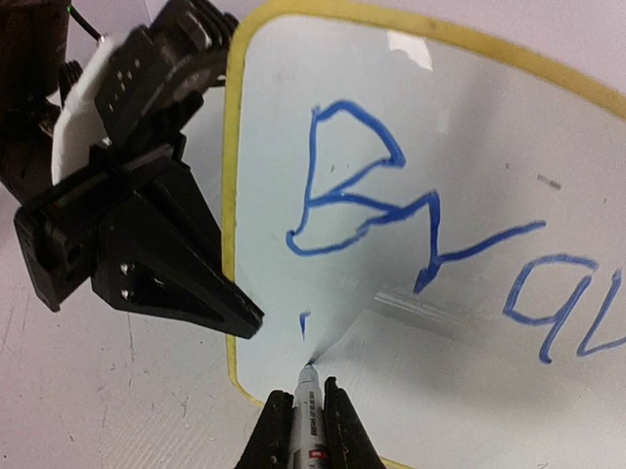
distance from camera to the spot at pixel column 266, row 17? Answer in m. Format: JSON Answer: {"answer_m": 0.078}
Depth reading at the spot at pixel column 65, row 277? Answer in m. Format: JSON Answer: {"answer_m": 0.116}
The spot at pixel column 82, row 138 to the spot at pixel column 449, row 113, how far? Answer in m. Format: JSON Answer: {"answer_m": 0.128}
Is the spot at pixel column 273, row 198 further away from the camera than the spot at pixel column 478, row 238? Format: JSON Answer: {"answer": true}
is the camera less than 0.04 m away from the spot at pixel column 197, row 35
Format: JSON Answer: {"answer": false}
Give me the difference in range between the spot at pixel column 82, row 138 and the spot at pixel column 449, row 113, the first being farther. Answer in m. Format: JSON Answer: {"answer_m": 0.038}
